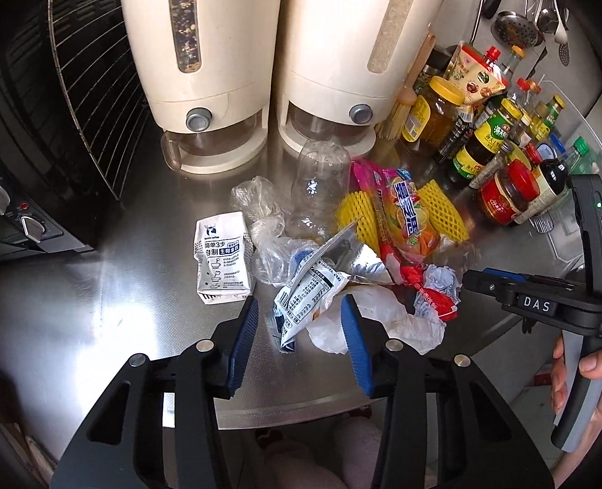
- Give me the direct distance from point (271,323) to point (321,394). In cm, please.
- around 8.7 centimetres
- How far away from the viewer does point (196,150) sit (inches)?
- around 10.5 inches
